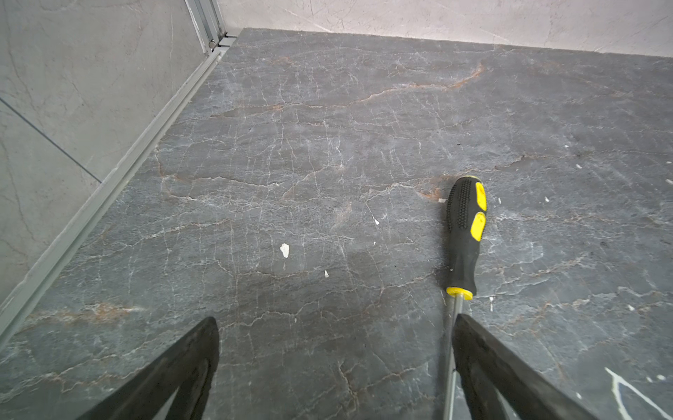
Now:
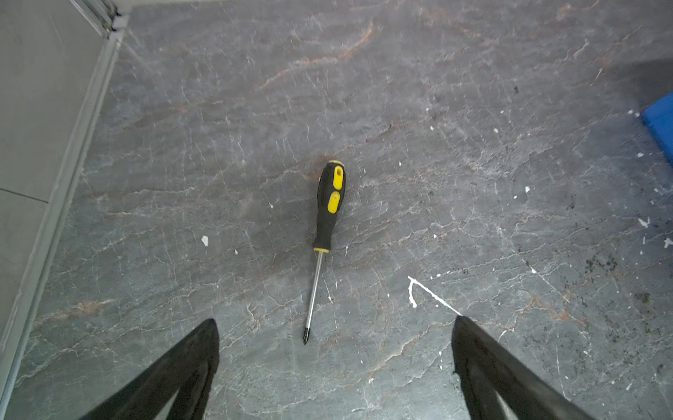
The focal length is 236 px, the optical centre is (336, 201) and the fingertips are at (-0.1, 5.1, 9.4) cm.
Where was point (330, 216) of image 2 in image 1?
[474, 245]
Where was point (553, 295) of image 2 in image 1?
out of view
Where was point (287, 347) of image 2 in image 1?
out of view
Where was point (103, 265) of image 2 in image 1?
[145, 257]
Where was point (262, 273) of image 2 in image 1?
[364, 313]
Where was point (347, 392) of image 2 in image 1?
out of view
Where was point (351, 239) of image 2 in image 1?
[496, 287]
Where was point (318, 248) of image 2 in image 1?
[459, 288]
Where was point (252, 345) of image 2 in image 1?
out of view
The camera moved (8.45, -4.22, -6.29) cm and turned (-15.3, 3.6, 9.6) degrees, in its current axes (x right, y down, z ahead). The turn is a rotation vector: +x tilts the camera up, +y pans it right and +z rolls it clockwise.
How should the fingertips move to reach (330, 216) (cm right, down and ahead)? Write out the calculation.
In image 1: (474, 245)
Lens distortion: small
Without the rotation = (474, 245) rotated by (15.3, -3.6, -9.6) degrees = (455, 160)
Shift in x = 455 - 330 = 125 px
Pixels from centre = 455 - 336 = 119 px
Depth = (focal length * move right - pixels from centre * move ahead) / shift = (236 * 8.45 - 119 * (-6.29)) / 125 = (1994.2 - (-748.51)) / 125 = 2742.71 / 125 = 21.9 cm
Right of the camera = (x - centre x) * depth / focal length = (330 - 336) * 21.9 / 236 = -0.6 cm
Down from the camera = (y - centre y) * depth / focal length = (216 - 201) * 21.9 / 236 = 1.4 cm
Offset = (right, down, depth) - fingertips = (-0.6, 1.4, 21.9) - (-0.1, 5.1, 9.4) = (-0.5, -3.7, 12.5) cm
Between the fingers? no
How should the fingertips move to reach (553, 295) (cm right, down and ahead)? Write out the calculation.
In image 1: out of view, so can't triangulate
Estimated depth ~ 21.1 cm
Right of the camera ~ 19.5 cm
Down from the camera ~ 7.9 cm
Offset = (right, down, depth) - fingertips = (19.5, 7.9, 21.1) - (-0.1, 5.1, 9.4) = (19.6, 2.8, 11.7) cm
Between the fingers? no
